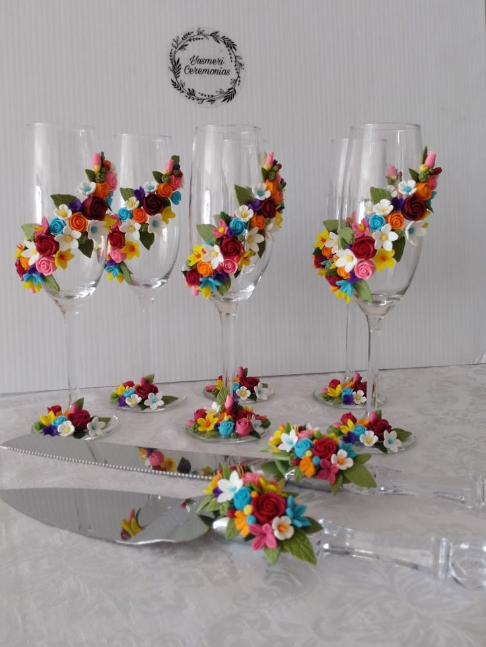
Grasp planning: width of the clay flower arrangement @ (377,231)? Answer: My estimate is 55 mm.
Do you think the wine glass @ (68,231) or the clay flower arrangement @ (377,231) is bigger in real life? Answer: The wine glass is bigger.
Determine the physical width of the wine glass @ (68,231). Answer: Best guess: 54 mm.
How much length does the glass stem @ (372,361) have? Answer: Roughly 74 mm.
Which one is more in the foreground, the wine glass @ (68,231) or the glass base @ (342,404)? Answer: The wine glass is closer to the camera.
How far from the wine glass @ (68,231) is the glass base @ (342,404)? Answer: roughly 264 mm
